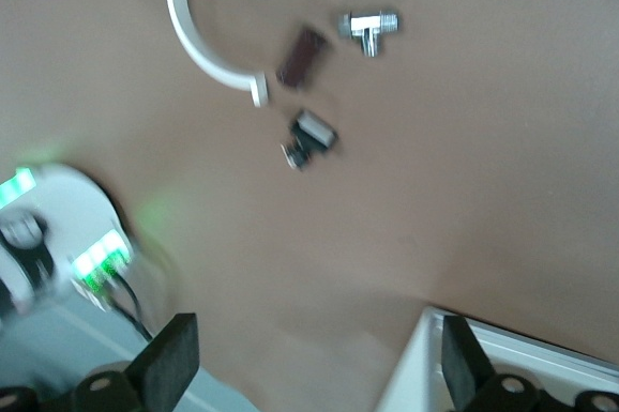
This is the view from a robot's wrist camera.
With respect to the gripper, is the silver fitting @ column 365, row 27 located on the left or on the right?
right
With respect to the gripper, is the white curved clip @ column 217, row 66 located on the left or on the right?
left
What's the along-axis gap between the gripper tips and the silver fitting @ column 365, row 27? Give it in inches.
9.6 in
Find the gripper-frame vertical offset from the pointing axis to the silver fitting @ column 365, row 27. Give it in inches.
7.4 in up
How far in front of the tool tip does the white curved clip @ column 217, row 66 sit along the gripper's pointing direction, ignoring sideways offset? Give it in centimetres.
29.5 cm
